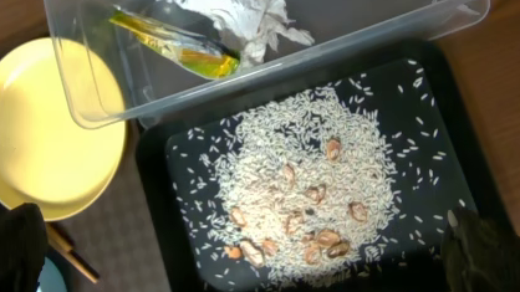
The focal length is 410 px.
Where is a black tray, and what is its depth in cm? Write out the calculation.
Position in the image: (385, 68)
Edge pixels: (160, 247), (479, 149)
Apparent size = sqrt((479 - 160)^2 + (247 - 149)^2) = 334 px
Real size: about 28.5 cm
Depth = focal length * real size / apparent size = 410 * 28.5 / 334 = 35.0 cm
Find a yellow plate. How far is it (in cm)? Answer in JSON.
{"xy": [47, 159], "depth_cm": 42.7}
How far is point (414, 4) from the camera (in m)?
0.347
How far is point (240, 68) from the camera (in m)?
0.367
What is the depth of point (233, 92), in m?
0.374
